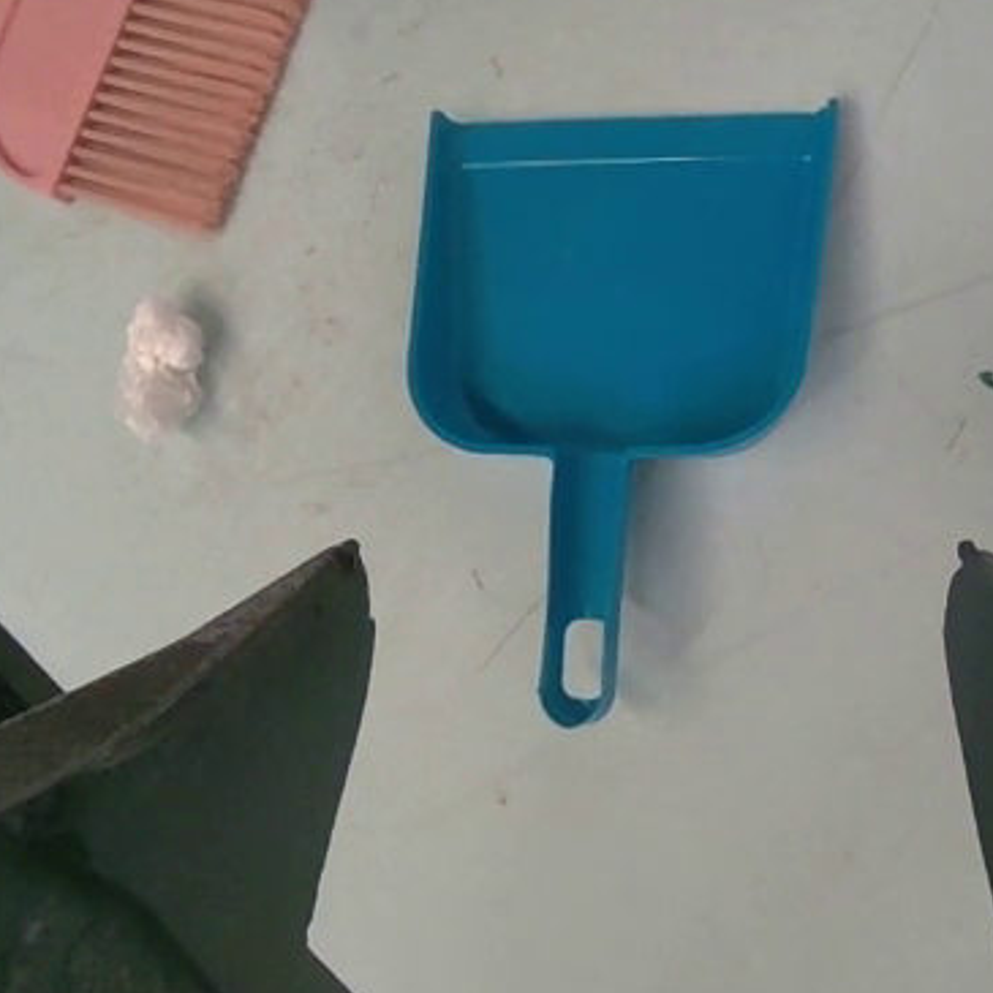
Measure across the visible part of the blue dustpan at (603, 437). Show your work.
Real span ≈ 18.2 cm
Opposite edges: (576, 726), (634, 122)
Span in the image = √((634 - 576)² + (726 - 122)²) = 607 px
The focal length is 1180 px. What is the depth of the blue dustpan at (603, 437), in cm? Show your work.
Depth = focal length · real span / span in the image = 1180 · 18.2 / 607 = 35.4 cm
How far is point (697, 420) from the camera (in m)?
0.342
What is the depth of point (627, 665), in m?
0.336
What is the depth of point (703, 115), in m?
0.362
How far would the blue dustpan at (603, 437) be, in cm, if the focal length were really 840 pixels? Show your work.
Depth = focal length · real span / span in the image = 840 · 18.2 / 607 = 25.2 cm
